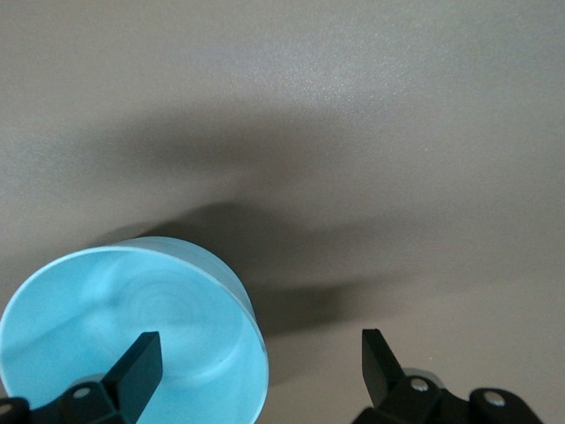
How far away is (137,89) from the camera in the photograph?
0.524 ft

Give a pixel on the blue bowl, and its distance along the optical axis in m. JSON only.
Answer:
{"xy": [106, 318], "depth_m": 0.192}

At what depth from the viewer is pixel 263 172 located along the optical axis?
17.2 centimetres

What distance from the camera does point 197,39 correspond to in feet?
0.505

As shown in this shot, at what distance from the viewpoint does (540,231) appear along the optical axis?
0.594ft

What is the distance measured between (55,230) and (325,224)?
0.468 feet

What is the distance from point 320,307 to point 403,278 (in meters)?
0.049

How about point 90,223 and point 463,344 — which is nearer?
point 90,223

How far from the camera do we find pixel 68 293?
17.4cm

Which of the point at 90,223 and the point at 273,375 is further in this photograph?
the point at 273,375

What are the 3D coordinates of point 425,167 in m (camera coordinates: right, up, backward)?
(0.070, 0.023, -0.171)

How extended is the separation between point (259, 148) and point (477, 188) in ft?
0.371

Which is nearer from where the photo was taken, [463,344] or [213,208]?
[213,208]

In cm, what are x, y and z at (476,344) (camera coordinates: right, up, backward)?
(11.4, -7.8, -20.1)

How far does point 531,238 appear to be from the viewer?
182 mm

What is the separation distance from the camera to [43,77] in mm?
158

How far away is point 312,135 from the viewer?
6.55 inches

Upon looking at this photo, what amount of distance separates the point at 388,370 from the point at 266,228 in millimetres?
91
